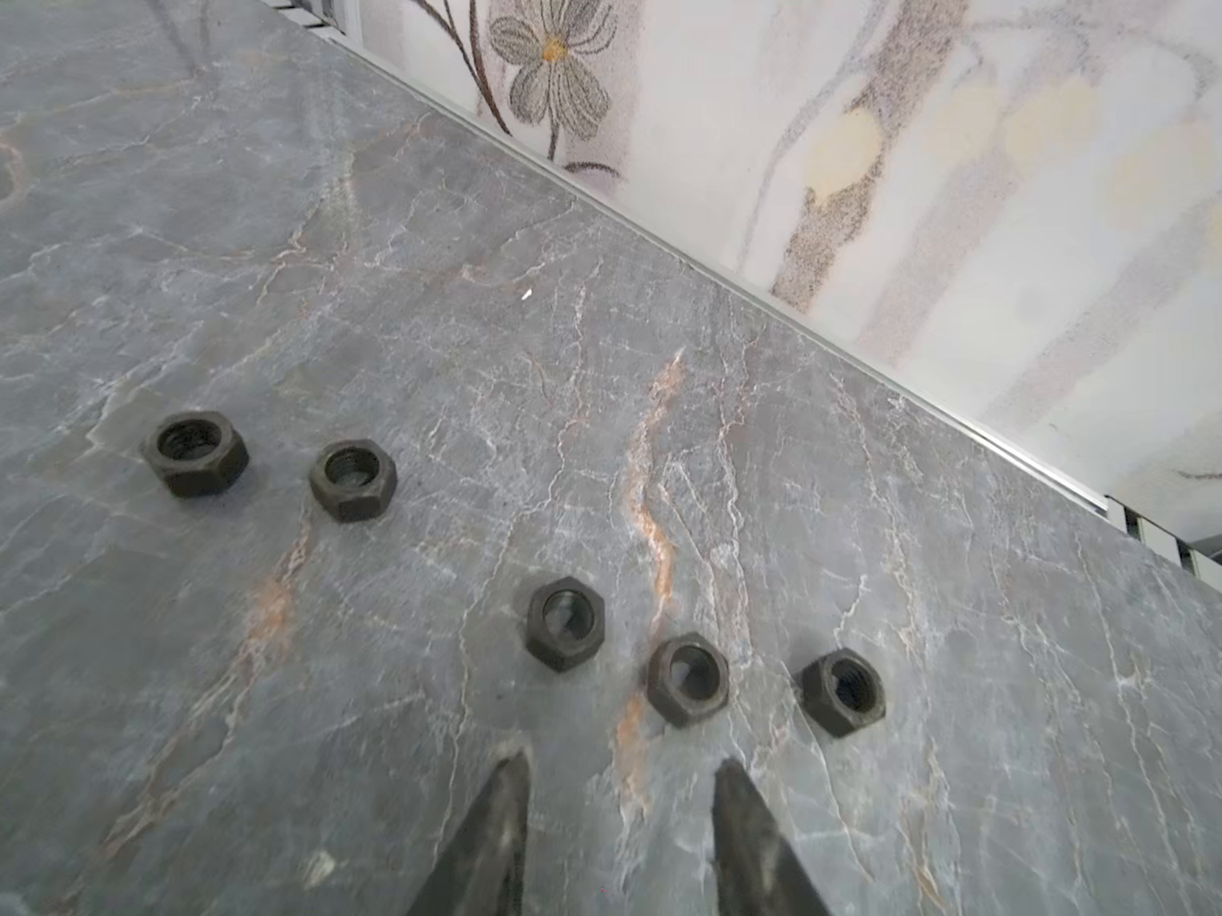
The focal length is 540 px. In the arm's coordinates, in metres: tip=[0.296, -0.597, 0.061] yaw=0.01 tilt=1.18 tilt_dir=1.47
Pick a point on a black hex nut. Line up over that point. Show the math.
Black hex nut: pixel (686, 671)
Where the gripper would land: (567, 831)
Gap right in the picture ≈ 0.033 m
Gap up in the picture ≈ 0.038 m
Picture right, in the arm's axes = (cos(yaw), sin(yaw)) = (cos(0.01), sin(0.01)) = (1.000, 0.010)
Picture up, in the arm's axes = (-sin(yaw), cos(yaw)) = (-0.010, 1.000)
Move = gap right × picture right + gap up × picture up = 0.033 × (1.000, 0.010) + 0.038 × (-0.010, 1.000) = (0.033, 0.038) m
New position = tip + move = (0.296, -0.597) + (0.033, 0.038) = (0.329, -0.559) m
Distance to move = √(0.033² + 0.038²) = 0.050 m
Lined up to begin with (within 0.02 m)? 0.050 ≥ 0.02, so no
